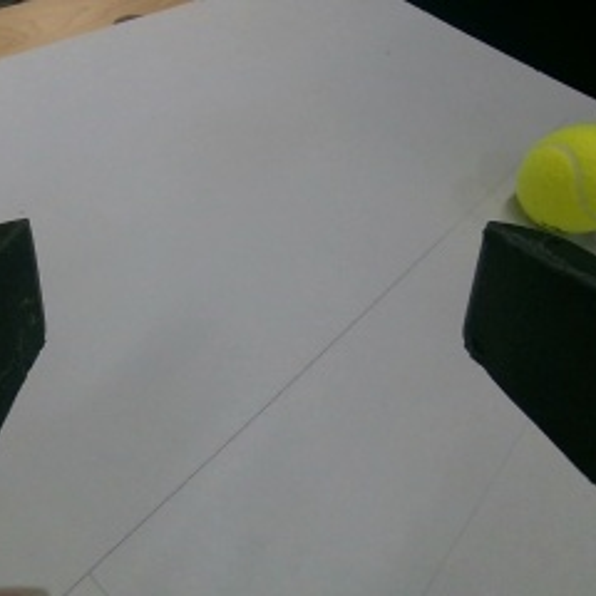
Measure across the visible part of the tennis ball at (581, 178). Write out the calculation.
Physical span ≈ 6.3 cm
Endpoints: (581, 125), (581, 232)
Apparent span = 232 − 125 = 107 px
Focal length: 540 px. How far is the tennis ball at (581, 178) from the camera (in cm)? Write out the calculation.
Distance from the camera = focal length × physical span / apparent span = 540 × 6.3 / 107 = 31.8 cm
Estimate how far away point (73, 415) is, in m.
0.222
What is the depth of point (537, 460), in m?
0.245
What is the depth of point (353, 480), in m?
0.225
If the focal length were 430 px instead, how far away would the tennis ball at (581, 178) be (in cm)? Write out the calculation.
Distance from the camera = focal length × physical span / apparent span = 430 × 6.3 / 107 = 25.3 cm
